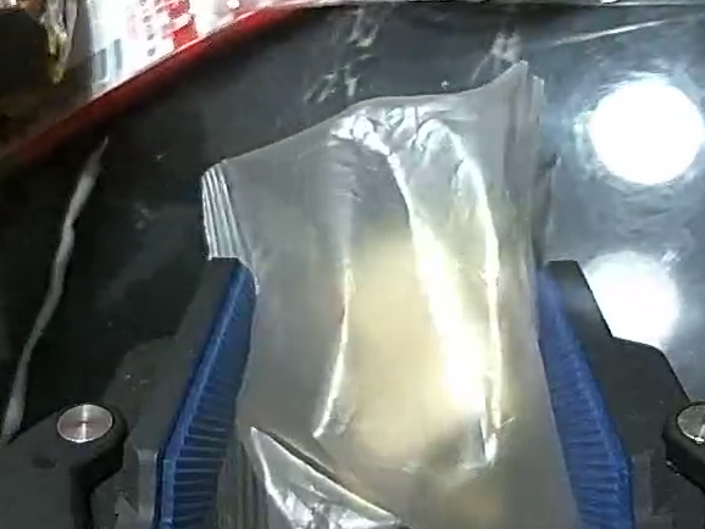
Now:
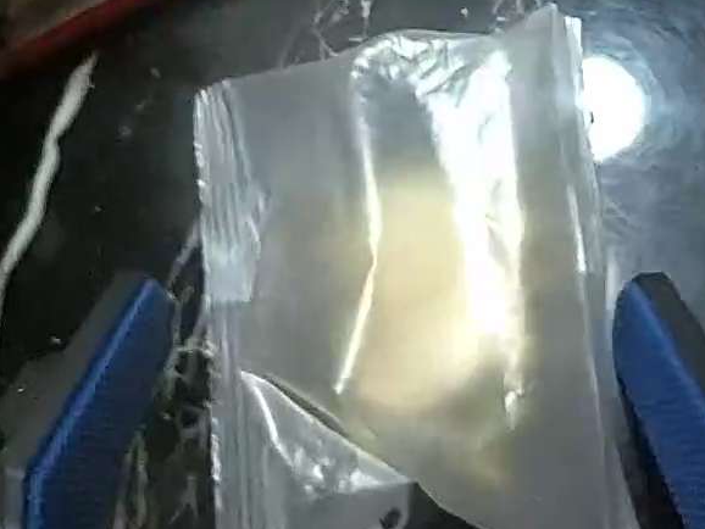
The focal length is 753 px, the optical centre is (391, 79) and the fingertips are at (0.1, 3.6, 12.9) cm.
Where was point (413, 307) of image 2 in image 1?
[392, 357]
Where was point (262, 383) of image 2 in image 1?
[259, 434]
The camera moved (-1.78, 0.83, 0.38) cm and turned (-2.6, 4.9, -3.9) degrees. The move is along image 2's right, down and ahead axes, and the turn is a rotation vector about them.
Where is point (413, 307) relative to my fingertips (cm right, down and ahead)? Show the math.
Match in image 1: (392, 357)
Lens distortion: small
Without the rotation = (392, 357) rotated by (2.6, -4.9, 3.9) degrees = (310, 317)
Parallax in x = 310 - 413 = -103 px
Pixels from centre = 310 - 391 = -81 px
Depth = (focal length * move right - pixels from centre * move ahead) / parallax = (753 * (-1.78) - (-81) * 0.38) / (-103) = (-1340.34 - (-30.78)) / (-103) = -1309.56 / (-103) = 12.7 cm
Right of the camera: about 0.4 cm
Down from the camera: about 4.0 cm
Offset = (right, down, depth) - fingertips = (0.4, 4.0, 12.7) - (0.1, 3.6, 12.9) = (0.3, 0.4, -0.2) cm
Would closing now pinch that exact spot? yes
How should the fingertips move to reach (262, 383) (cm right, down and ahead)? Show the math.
Match in image 1: (259, 434)
Lens distortion: too large to triangulate
Estimated depth: about 12.7 cm
Right of the camera: about -2.3 cm
Down from the camera: about 5.5 cm
Offset = (right, down, depth) - fingertips = (-2.3, 5.5, 12.7) - (0.1, 3.6, 12.9) = (-2.4, 1.9, -0.2) cm
Would closing now pinch that exact spot? maybe
